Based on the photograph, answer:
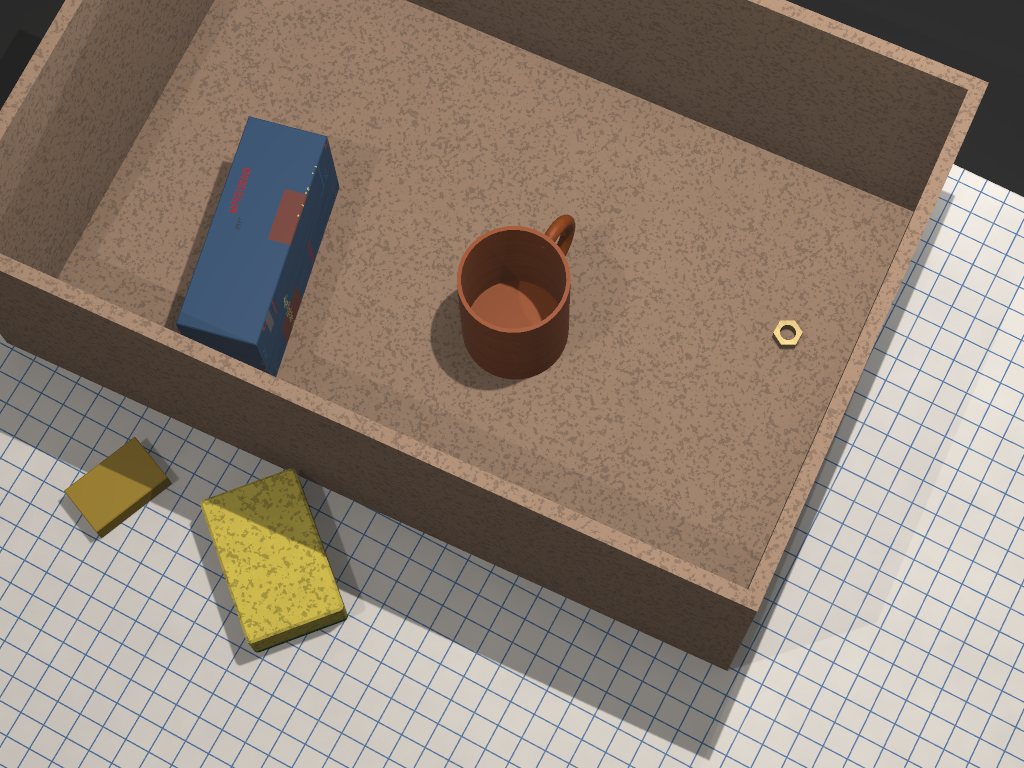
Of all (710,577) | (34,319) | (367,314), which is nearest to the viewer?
(710,577)

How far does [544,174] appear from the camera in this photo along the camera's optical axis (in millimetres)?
1622

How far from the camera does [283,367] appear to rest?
157.7 cm

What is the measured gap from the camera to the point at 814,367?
5.156 feet

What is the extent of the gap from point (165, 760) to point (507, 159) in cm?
52.8

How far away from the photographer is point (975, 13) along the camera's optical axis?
2.386m

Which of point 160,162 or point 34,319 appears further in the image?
point 160,162

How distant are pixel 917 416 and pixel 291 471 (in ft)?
1.544

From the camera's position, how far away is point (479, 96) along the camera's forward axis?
1.643 meters

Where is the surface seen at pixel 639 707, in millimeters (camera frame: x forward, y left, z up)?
(1499, -92, -234)

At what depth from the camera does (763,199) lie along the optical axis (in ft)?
5.293

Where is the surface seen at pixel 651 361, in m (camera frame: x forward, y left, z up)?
(1.575, -0.106, 0.017)

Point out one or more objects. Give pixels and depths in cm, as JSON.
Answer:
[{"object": "sponge", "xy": [273, 560], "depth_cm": 149.4}, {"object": "mug", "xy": [516, 297], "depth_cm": 158.8}]

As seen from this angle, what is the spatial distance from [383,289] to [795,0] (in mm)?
979

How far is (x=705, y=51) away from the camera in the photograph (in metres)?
1.520

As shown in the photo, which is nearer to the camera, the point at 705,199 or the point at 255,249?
the point at 255,249

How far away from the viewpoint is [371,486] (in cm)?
147.2

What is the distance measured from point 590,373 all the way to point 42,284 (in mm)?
426
